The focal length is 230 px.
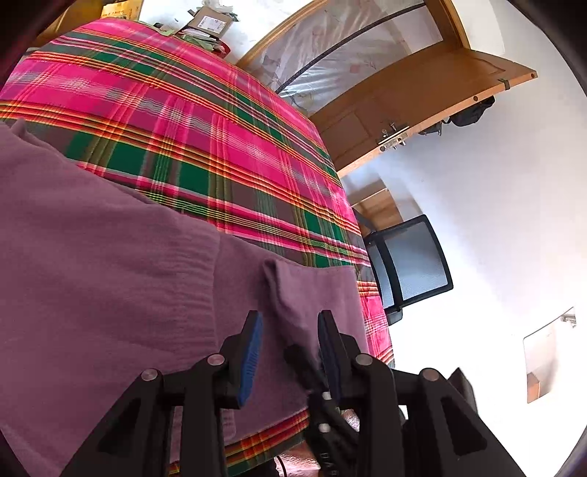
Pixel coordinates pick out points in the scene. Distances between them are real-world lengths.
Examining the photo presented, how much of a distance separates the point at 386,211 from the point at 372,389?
52.88 inches

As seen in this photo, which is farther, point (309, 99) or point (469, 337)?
point (309, 99)

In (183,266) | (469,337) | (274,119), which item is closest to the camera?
(183,266)

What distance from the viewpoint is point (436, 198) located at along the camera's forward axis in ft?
3.488

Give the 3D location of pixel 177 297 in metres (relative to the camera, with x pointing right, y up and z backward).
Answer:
(-0.064, -0.022, -0.115)

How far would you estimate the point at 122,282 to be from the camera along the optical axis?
0.315 ft

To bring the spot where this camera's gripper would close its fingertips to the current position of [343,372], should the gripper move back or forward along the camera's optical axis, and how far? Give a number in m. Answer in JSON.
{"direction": "back", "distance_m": 0.054}

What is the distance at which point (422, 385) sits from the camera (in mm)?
62

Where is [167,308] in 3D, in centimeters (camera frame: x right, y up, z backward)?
(-6.8, -2.8, -10.8)

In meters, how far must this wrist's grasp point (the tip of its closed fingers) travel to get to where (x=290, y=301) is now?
0.068

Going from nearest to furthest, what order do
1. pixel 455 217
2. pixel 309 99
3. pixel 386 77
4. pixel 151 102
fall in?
pixel 151 102
pixel 455 217
pixel 386 77
pixel 309 99

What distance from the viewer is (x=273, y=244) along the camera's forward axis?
0.264m

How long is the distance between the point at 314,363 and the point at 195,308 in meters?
0.099

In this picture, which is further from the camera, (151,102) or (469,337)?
(469,337)

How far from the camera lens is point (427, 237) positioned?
3.376 ft

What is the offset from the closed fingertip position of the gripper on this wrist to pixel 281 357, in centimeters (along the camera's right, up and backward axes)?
(-0.8, -5.3, -5.3)

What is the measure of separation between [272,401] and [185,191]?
0.206 meters

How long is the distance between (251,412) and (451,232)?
125.9 cm

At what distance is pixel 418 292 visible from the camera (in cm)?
100.7

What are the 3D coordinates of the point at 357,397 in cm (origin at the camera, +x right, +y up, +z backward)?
(2.4, -5.0, -6.7)

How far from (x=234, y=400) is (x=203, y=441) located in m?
0.023

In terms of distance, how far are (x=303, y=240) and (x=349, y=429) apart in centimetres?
24.4

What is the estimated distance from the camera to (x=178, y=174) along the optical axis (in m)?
0.194

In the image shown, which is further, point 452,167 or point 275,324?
point 452,167

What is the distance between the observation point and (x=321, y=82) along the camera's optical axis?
1.359m

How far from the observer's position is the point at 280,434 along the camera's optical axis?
0.533ft

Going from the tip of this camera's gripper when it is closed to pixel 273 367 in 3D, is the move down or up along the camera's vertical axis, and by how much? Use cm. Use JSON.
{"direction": "down", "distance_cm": 5.8}
